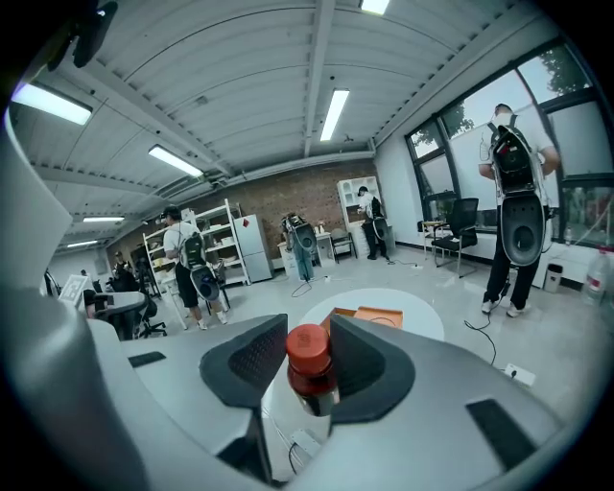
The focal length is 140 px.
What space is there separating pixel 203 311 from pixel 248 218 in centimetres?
215.4

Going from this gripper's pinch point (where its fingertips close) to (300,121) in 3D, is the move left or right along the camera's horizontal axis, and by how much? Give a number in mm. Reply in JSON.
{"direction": "left", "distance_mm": 152}

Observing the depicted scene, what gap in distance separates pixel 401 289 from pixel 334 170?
342.6 cm

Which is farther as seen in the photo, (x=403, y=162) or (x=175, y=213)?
(x=403, y=162)

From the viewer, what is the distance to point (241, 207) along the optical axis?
3749 mm

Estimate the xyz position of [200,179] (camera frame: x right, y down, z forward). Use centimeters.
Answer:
(-267.6, -158.7, 288.5)

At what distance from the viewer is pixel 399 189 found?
3.09m

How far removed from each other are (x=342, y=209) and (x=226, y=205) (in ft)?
9.49

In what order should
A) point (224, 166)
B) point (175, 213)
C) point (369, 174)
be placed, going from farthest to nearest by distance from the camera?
point (369, 174), point (224, 166), point (175, 213)

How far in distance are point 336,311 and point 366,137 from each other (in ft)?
14.25

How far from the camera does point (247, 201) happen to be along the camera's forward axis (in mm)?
3743

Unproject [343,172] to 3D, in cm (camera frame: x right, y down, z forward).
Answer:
(98.0, -204.2, 377.9)

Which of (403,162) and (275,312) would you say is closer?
(275,312)

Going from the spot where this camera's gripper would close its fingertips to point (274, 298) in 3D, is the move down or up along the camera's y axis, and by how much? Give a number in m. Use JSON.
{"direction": "down", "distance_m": 0.873}

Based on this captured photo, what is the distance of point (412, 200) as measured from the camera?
2.81 meters

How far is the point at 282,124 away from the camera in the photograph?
2.23 m

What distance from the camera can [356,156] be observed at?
3496mm

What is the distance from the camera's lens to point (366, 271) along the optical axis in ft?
8.40

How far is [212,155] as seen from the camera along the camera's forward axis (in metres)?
2.39

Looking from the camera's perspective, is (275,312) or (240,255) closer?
(275,312)

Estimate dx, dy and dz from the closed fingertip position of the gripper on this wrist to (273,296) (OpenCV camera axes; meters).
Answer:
(-0.611, 0.868, 2.311)

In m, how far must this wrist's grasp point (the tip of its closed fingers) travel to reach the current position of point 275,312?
2.08

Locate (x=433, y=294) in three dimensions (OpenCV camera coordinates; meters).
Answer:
(1.454, 0.593, 1.342)

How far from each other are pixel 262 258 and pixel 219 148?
8.498 feet

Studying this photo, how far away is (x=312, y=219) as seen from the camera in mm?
3879

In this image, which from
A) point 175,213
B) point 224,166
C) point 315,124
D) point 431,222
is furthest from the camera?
point 224,166

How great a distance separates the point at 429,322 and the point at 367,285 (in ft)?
5.91
